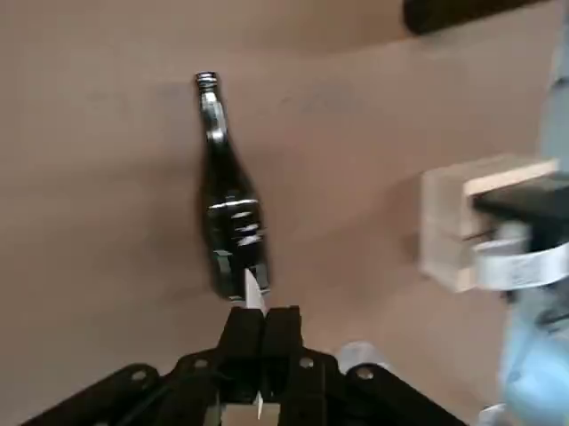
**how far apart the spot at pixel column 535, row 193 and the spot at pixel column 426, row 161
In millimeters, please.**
171

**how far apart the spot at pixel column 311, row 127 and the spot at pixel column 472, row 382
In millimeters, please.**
761

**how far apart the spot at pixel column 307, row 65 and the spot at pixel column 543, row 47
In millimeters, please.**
474

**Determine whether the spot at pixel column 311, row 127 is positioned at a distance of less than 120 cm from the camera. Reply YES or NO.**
YES

